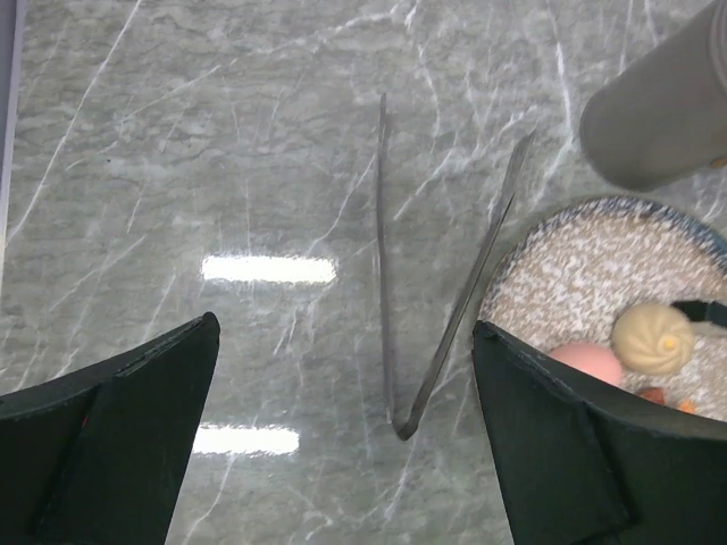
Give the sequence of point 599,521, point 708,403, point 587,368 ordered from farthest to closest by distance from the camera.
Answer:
point 708,403
point 587,368
point 599,521

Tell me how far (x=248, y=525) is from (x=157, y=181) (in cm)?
28.5

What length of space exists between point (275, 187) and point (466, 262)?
173 millimetres

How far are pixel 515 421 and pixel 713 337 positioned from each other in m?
0.39

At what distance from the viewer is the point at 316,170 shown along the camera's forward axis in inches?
14.76

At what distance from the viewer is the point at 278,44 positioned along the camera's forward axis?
1.250ft

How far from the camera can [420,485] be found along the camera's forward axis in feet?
1.19

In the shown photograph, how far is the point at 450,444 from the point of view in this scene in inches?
14.46

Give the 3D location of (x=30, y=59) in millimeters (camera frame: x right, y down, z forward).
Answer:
(-272, -177, 361)

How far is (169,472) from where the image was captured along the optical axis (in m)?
0.11

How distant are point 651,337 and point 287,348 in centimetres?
28.7

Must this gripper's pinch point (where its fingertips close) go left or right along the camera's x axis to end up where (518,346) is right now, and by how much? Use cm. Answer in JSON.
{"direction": "right", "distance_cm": 4.7}

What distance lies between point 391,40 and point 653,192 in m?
0.28

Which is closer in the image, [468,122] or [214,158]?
[214,158]

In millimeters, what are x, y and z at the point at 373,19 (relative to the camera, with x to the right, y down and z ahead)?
(10, -227, 391)

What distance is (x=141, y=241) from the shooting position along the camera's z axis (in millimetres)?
357

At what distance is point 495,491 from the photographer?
14.47 inches

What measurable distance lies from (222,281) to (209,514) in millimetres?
184

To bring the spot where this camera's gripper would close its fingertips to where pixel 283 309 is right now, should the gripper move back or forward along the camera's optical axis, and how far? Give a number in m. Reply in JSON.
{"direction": "forward", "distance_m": 0.214}

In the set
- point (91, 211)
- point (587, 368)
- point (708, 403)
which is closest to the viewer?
point (587, 368)

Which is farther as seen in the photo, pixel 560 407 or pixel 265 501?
pixel 265 501

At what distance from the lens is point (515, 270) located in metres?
0.37

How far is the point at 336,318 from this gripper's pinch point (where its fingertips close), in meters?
0.22

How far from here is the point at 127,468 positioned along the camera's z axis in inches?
3.68

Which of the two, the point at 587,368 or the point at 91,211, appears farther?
the point at 91,211

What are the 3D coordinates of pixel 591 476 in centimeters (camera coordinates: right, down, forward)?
(3.8, 3.3, 7.2)

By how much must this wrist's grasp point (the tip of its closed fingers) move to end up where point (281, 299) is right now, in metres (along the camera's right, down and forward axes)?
(-0.060, 0.002, 0.214)
